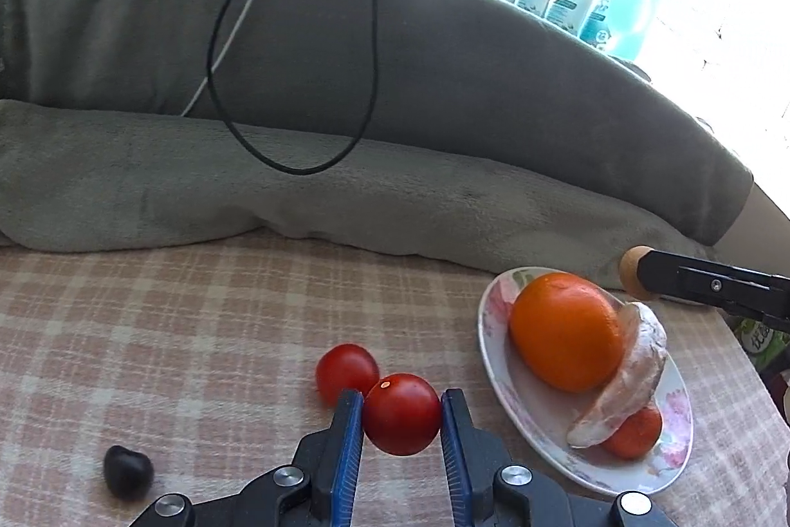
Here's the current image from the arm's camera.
From this vantage point, how far off is the red cherry tomato @ <401, 406>? Measure in inches. -> 4.3
From this vantage point, how far off is the grey blanket @ <168, 162>? Measure in inches. -> 8.4
From this vantage point, how far off is the plate? Measure in inches. -> 7.5
